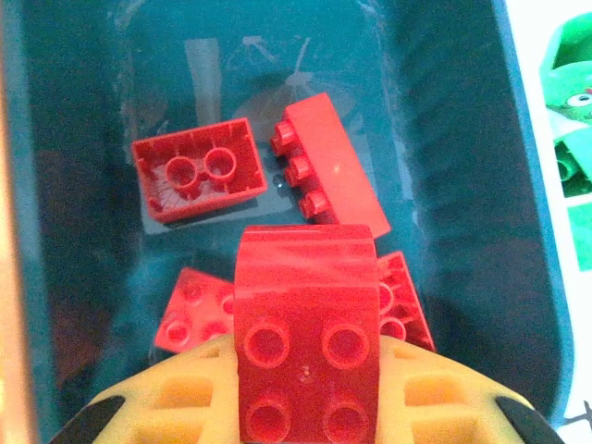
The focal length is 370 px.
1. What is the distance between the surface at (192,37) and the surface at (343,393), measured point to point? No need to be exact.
0.17 meters
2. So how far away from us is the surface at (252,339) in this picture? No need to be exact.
0.06 meters
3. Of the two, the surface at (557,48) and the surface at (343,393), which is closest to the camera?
the surface at (343,393)
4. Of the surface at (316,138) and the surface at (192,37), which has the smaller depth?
the surface at (316,138)
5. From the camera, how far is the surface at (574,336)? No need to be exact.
0.12 meters
